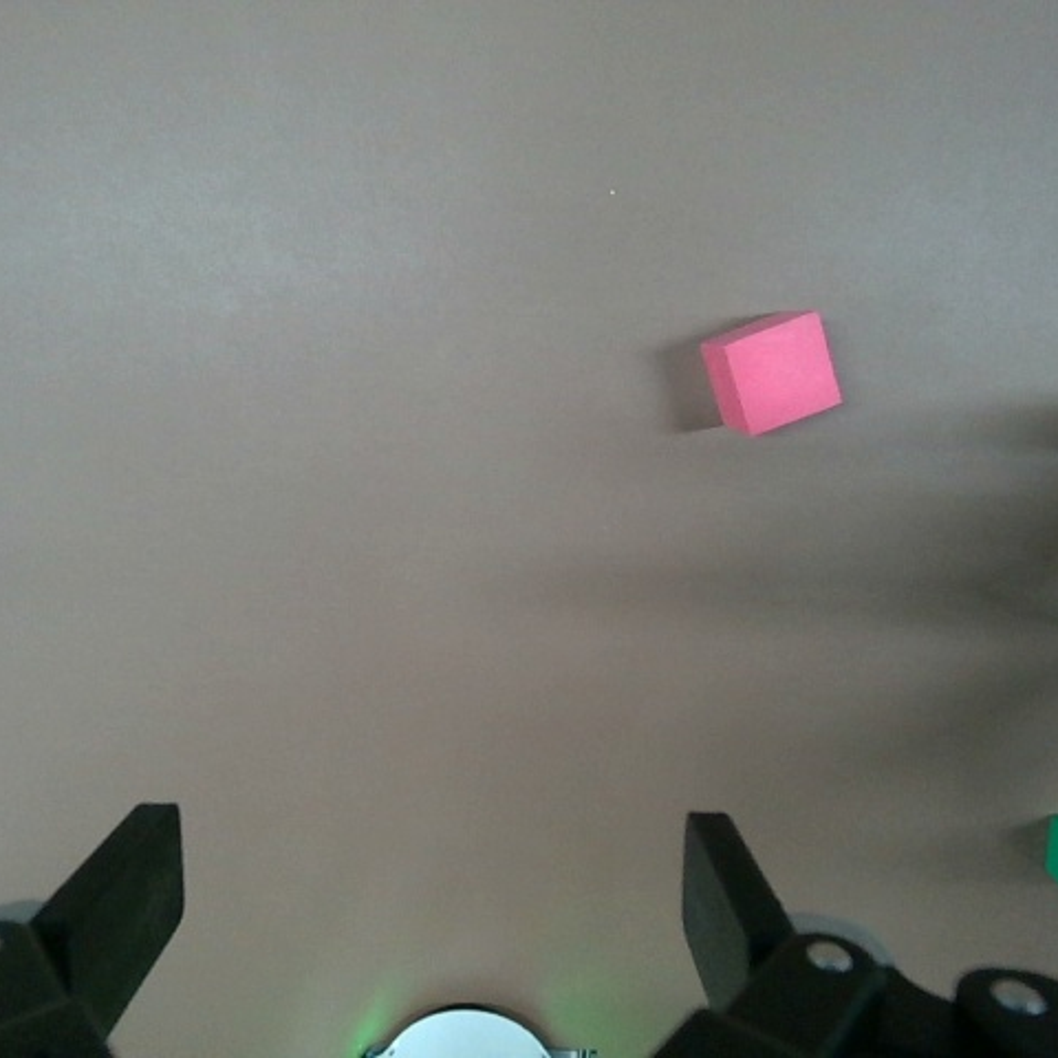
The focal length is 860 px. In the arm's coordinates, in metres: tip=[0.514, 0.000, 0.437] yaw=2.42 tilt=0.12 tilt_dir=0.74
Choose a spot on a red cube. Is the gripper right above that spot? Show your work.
Red cube: at (770, 375)
Where the gripper would land: (480, 500)
Offset right in the image ~ 0.179 m
Offset up in the image ~ 0.083 m
Image right, in the arm's axes = (cos(yaw), sin(yaw)) = (cos(2.42), sin(2.42)) = (-0.751, 0.661)
Image up, in the arm's axes = (-sin(yaw), cos(yaw)) = (-0.661, -0.751)
Move = offset right * image right + offset up * image up = 0.179 * (-0.751, 0.661) + 0.083 * (-0.661, -0.751) = (-0.189, 0.056) m
New position = tip + move = (0.514, 0.000) + (-0.189, 0.056) = (0.325, 0.056) m
Distance to move = sqrt((-0.189)**2 + 0.056**2) = 0.197 m
Lined up (within 0.02 m)? 0.197 >= 0.02, so no
